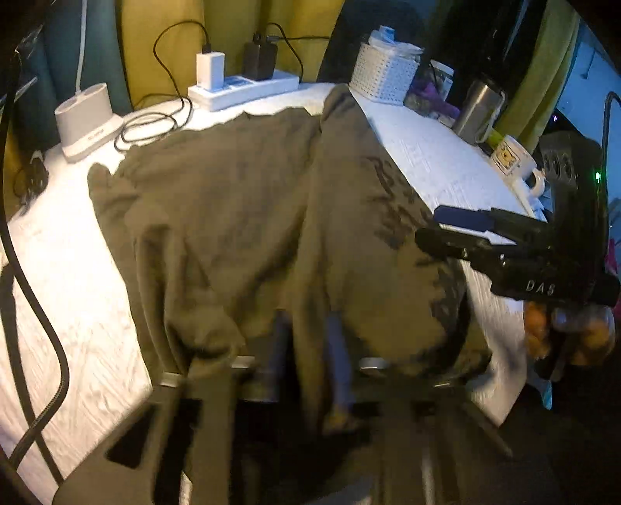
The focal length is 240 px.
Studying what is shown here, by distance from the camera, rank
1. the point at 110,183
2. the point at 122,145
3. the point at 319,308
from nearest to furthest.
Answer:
the point at 319,308, the point at 110,183, the point at 122,145

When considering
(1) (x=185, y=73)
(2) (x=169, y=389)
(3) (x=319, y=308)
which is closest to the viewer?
(2) (x=169, y=389)

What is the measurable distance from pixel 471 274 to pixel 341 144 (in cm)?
18.8

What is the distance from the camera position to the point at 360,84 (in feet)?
1.283

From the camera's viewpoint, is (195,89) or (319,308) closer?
(319,308)

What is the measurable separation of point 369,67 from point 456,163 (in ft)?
0.830

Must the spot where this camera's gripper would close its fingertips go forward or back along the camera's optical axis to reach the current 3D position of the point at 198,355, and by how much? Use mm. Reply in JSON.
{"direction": "back", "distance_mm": 24}

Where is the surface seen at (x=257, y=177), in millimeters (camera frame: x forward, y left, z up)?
(182, 41, 63)

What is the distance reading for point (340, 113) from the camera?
0.838 ft

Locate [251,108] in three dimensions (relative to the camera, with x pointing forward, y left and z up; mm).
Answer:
(292, 84, 215)

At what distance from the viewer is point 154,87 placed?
0.808 ft

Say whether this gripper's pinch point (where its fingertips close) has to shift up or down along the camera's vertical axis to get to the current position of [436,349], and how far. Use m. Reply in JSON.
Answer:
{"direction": "down", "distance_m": 0.027}

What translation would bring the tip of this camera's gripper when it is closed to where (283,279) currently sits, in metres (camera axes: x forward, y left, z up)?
(0.012, 0.015, 0.021)

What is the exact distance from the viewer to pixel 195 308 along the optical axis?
0.113m

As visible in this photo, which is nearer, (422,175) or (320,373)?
(320,373)

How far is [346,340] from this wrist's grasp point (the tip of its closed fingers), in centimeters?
3.5

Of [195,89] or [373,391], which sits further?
[195,89]

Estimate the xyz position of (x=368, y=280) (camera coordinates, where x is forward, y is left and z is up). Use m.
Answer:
(0.146, -0.037, -0.015)

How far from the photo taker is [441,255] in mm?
139

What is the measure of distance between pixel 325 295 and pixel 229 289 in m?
0.055

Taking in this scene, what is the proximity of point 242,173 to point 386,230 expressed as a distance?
12.2 cm

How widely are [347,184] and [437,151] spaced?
0.835ft

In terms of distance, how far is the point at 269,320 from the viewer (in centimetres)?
12.8

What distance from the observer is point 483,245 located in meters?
0.113

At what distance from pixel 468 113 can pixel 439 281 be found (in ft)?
1.478

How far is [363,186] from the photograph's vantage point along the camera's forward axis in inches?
7.48

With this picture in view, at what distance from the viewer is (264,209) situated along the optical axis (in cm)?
16.5
